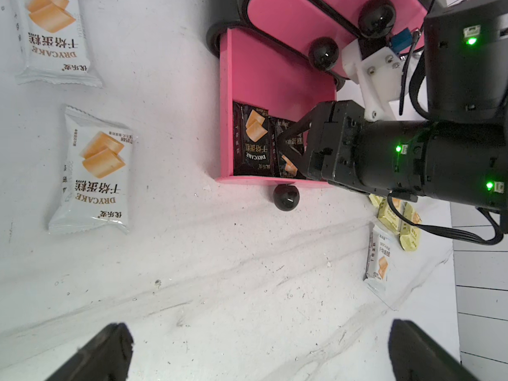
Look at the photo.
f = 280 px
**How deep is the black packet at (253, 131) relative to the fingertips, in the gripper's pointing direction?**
8.9 in

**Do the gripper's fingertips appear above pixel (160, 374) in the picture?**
yes

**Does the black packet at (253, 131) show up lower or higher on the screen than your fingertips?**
higher

